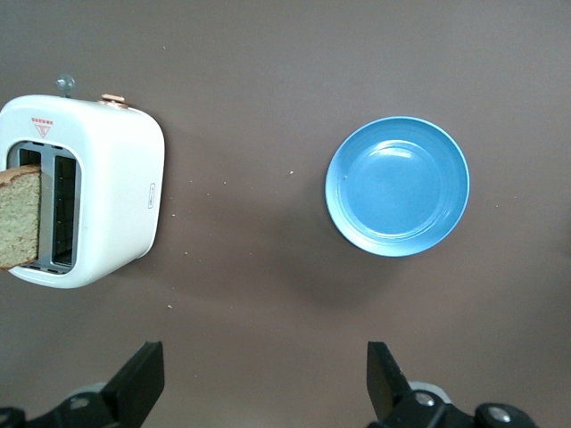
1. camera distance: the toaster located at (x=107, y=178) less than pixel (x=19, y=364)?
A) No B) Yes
B)
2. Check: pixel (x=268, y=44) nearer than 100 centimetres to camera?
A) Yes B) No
A)
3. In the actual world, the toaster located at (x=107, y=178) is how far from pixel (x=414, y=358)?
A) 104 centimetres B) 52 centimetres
B)
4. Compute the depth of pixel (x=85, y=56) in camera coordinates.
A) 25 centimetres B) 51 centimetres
B)
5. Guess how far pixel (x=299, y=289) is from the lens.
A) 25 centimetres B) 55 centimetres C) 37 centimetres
B)
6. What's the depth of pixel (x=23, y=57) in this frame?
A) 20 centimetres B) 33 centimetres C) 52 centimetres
C)
